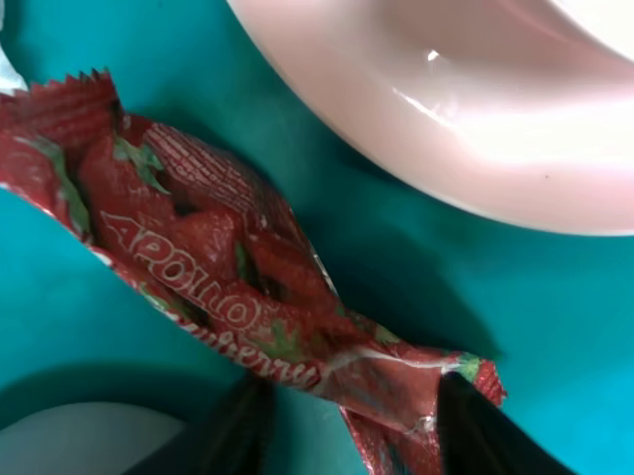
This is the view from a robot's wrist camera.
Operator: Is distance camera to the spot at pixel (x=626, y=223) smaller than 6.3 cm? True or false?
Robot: False.
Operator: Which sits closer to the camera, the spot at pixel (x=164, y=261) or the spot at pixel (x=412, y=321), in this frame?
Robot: The spot at pixel (x=164, y=261).
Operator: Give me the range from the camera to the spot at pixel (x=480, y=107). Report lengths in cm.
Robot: 9.7 cm.
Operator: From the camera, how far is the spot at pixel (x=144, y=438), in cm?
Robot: 12.5 cm.
